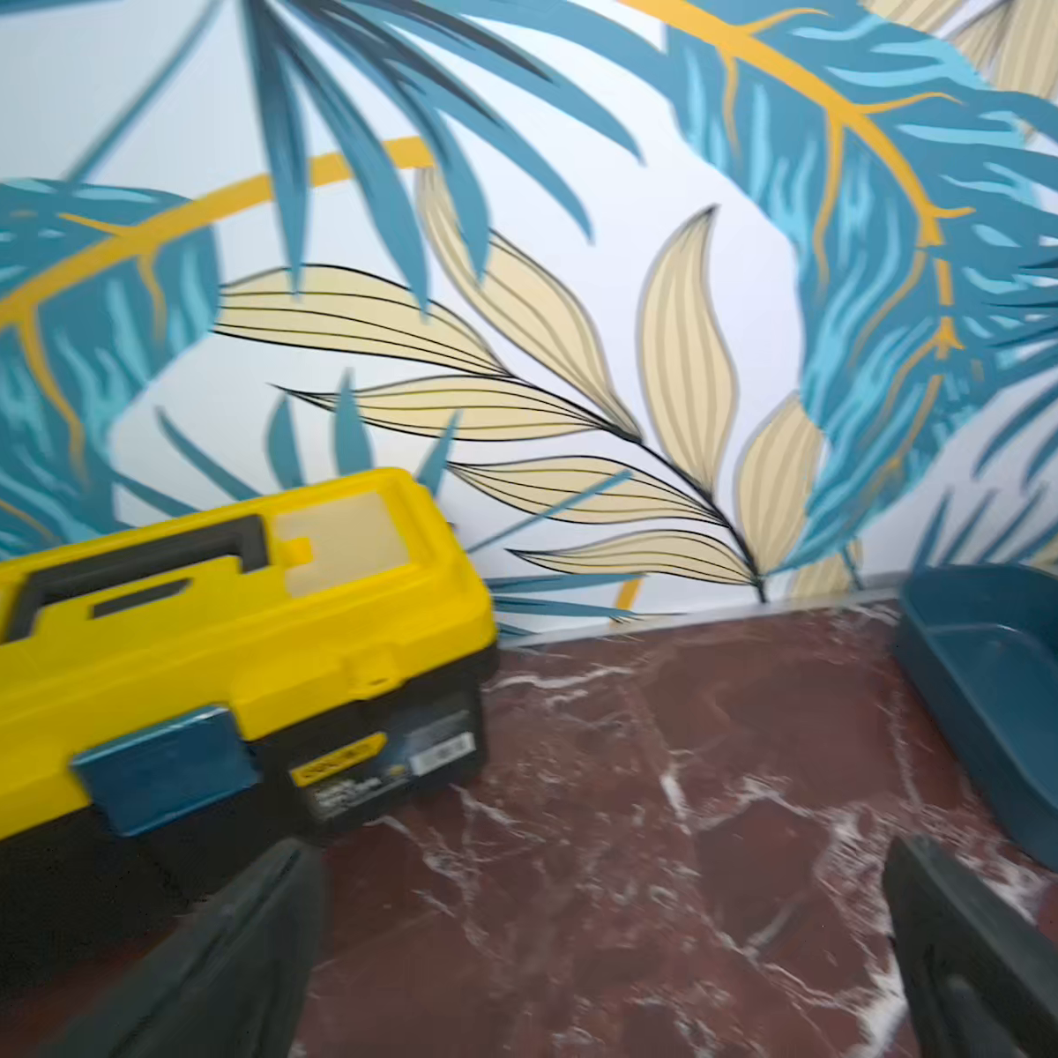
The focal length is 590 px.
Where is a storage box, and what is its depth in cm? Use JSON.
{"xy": [47, 736], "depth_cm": 27.2}
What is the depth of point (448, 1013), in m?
0.33
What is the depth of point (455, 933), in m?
0.36
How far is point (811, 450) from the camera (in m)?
0.55
